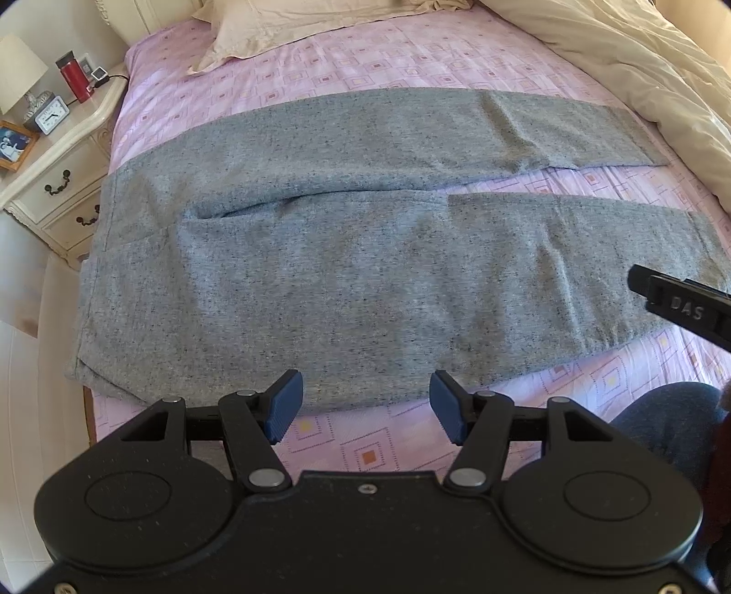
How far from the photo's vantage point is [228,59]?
53.6cm

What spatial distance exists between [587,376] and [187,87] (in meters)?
0.776

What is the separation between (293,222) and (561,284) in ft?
0.858

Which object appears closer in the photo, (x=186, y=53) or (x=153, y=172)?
(x=153, y=172)

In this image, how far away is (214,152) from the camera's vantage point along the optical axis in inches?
15.60

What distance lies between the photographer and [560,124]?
0.385 metres

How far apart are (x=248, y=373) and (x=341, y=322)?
9.0 cm

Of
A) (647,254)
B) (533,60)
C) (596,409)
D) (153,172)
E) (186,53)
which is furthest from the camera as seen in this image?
(186,53)

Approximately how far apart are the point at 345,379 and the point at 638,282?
8.73 inches

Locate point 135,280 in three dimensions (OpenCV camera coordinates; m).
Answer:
(-0.270, -0.022, 0.327)

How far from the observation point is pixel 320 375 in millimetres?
267

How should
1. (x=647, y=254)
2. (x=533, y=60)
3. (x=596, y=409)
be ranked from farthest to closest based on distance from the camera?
(x=533, y=60)
(x=647, y=254)
(x=596, y=409)

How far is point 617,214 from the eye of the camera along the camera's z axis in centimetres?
30.5

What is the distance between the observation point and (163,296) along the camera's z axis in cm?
31.4

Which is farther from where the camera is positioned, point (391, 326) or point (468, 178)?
point (468, 178)

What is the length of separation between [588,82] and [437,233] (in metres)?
0.503

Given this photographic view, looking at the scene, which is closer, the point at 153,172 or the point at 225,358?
the point at 225,358

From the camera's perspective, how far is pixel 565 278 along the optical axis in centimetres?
27.5

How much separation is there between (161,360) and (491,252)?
0.325 metres

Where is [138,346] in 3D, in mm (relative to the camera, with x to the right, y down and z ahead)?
(-235, 47, 288)

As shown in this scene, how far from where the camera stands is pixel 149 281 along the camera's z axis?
0.325 metres

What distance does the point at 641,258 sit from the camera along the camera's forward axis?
0.917 ft

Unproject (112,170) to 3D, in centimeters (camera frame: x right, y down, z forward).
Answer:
(-44.4, -22.3, 43.6)
